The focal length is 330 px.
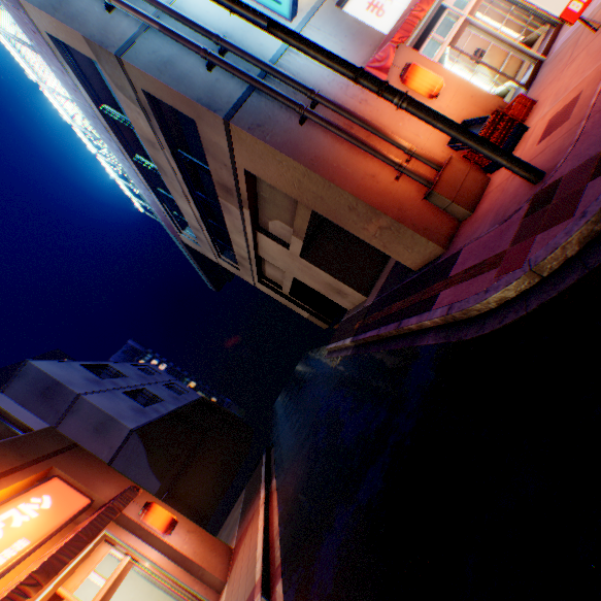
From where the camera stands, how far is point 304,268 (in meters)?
14.6

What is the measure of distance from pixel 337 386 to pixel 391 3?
36.0ft

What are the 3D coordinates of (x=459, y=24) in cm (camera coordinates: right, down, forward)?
(425, -742, 874)

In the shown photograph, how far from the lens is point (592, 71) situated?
541 centimetres

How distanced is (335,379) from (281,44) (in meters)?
9.74

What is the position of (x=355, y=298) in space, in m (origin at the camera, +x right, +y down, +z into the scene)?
(2.37, -0.11, 14.45)

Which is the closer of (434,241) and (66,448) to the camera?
(434,241)

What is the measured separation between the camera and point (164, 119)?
947 centimetres

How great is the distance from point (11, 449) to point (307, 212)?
990 cm

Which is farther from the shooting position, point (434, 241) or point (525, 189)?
point (434, 241)

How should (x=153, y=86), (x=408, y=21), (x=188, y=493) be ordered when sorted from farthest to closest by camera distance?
(x=188, y=493) → (x=153, y=86) → (x=408, y=21)

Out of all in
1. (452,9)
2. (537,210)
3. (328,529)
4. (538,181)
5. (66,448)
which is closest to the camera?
(537,210)

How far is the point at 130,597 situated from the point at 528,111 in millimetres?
14455

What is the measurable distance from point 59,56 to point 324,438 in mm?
12757

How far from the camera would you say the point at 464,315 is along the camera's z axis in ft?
16.4

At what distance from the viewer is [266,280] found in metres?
21.1

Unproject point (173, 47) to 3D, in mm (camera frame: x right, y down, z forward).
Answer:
(-3016, -6007, 7609)

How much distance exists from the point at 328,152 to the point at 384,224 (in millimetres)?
2086

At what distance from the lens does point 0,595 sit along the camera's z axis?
4957 mm

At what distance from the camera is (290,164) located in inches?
297

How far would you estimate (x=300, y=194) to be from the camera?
334 inches

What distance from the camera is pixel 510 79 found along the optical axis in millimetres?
8609

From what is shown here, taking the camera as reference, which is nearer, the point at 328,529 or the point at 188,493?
the point at 328,529
